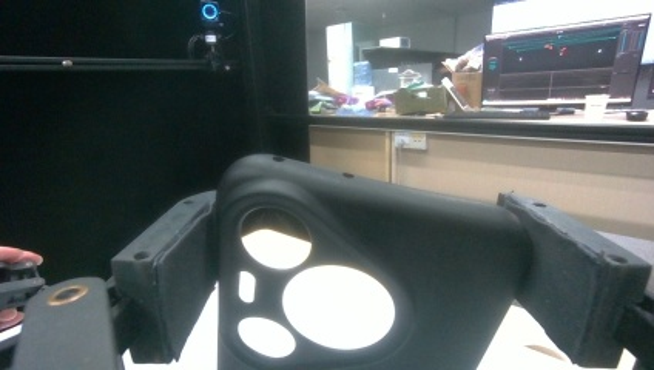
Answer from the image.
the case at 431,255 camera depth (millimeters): 83
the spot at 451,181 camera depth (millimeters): 1623
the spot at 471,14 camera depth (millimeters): 2617
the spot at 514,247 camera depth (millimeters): 82
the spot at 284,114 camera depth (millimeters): 1502
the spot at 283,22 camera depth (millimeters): 1376
